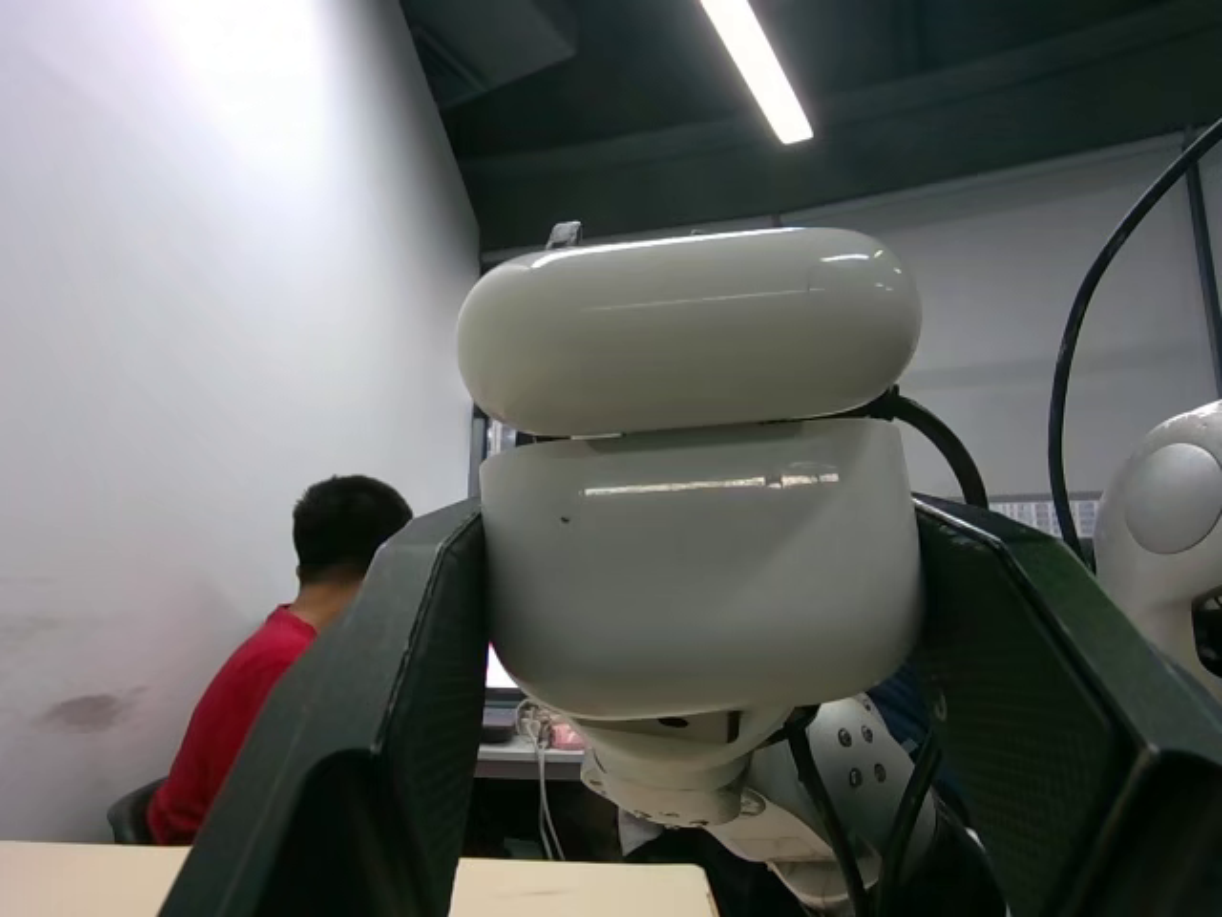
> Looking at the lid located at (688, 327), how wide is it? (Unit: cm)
~2.1 cm.
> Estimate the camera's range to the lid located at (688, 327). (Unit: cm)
~8.1 cm.
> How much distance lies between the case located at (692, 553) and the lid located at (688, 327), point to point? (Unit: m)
~0.025 m.
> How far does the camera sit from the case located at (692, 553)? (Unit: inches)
~3.4 in.
